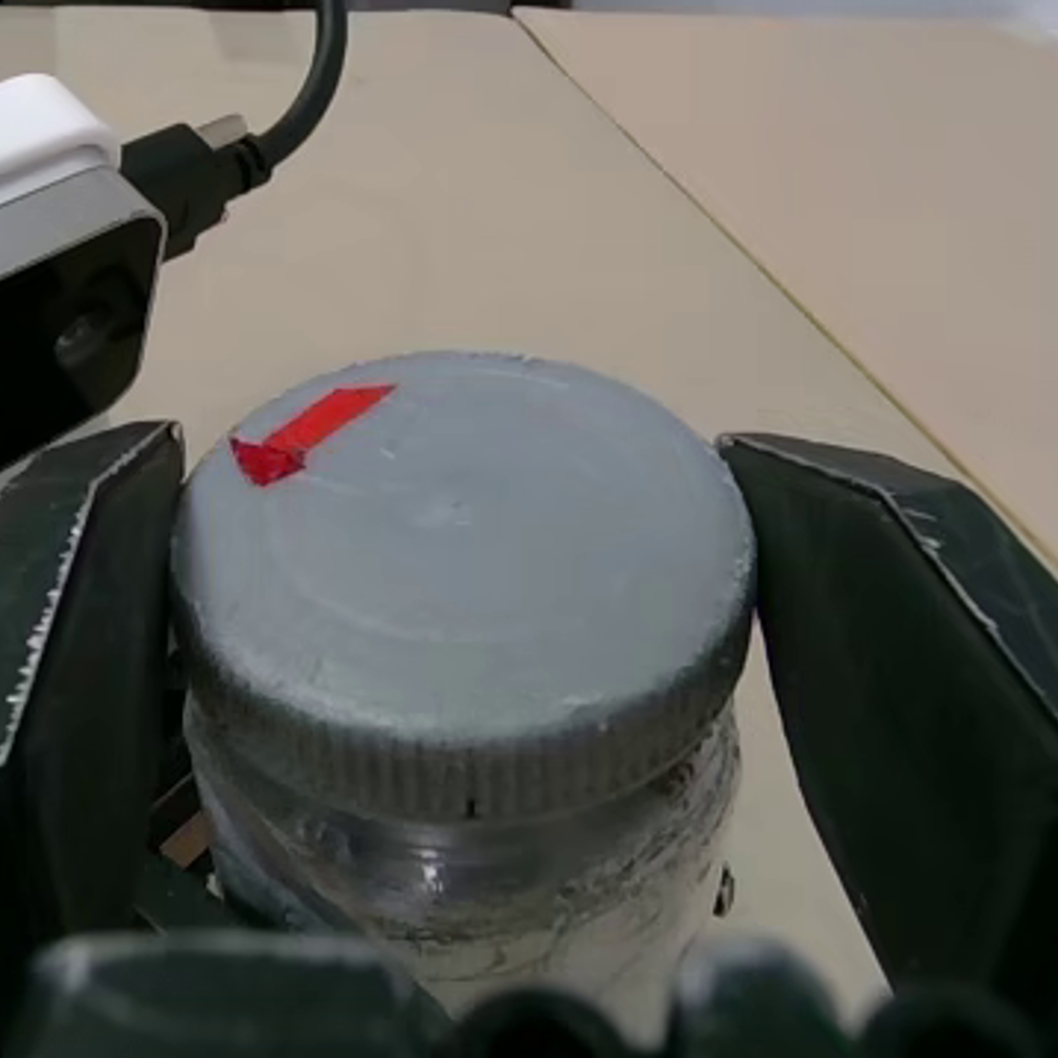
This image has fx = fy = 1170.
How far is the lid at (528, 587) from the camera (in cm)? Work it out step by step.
Actual size ≈ 4.2 cm
Edge pixels: (178, 587), (750, 587)
Size in pixels = 750 − 178 = 572 px
Depth = focal length × actual size ÷ size in pixels = 1170 × 4.2 ÷ 572 = 8.6 cm
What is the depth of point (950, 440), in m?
0.388
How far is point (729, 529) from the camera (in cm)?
8.9
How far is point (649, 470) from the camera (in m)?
0.095
